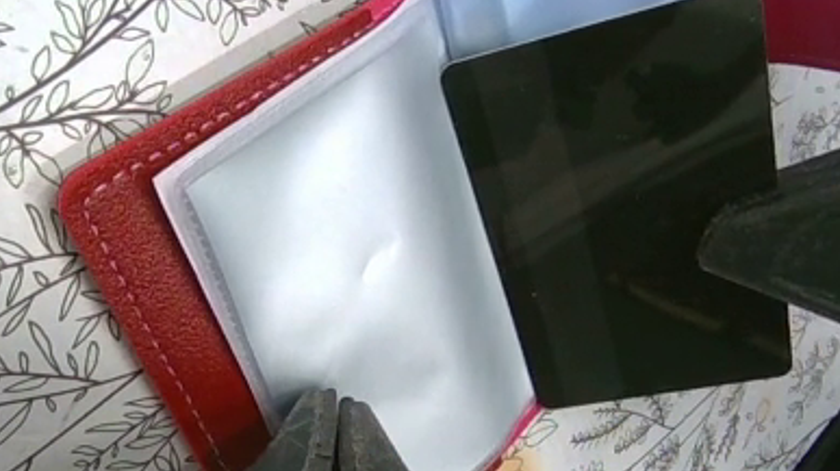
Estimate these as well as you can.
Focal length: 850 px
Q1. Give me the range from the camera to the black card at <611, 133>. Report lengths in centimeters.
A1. 15.3

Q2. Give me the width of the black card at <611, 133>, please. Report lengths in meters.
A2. 0.052

